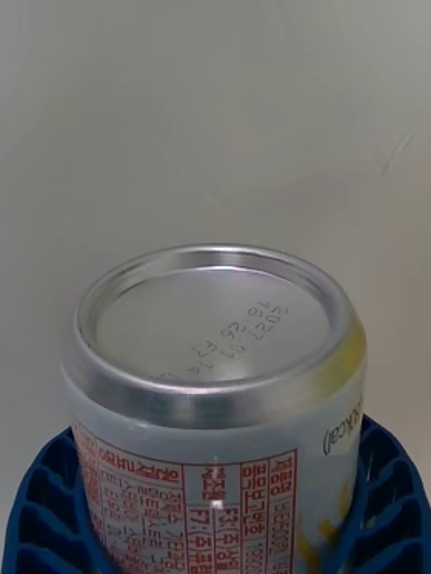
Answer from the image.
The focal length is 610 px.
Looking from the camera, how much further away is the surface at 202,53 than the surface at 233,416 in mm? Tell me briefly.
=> 30 millimetres.
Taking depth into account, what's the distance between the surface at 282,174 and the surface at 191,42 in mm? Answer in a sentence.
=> I get 36 millimetres.
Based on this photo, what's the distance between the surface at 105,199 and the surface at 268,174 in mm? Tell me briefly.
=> 37 millimetres or so.
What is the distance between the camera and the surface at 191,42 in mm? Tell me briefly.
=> Roughly 119 millimetres.
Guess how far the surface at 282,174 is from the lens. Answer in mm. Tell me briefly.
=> Somewhere near 138 millimetres.
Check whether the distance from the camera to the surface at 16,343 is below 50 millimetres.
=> No
